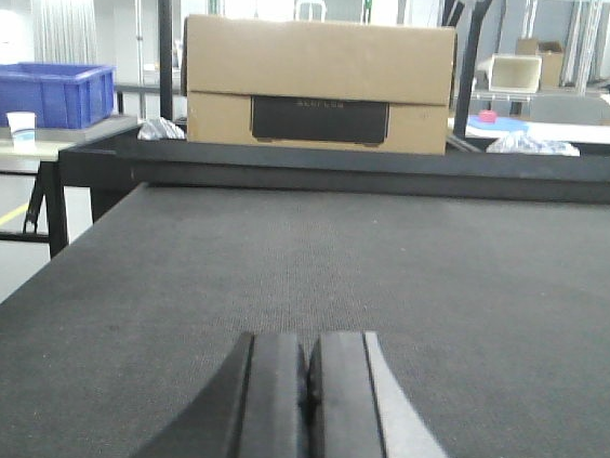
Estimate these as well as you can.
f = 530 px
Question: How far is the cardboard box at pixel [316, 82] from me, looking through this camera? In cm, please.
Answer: 90.4

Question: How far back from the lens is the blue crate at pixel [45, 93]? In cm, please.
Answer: 133.4

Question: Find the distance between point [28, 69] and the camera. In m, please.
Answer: 1.629

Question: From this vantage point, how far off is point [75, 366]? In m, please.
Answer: 0.403

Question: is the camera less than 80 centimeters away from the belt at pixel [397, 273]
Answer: yep

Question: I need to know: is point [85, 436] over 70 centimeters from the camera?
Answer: nope

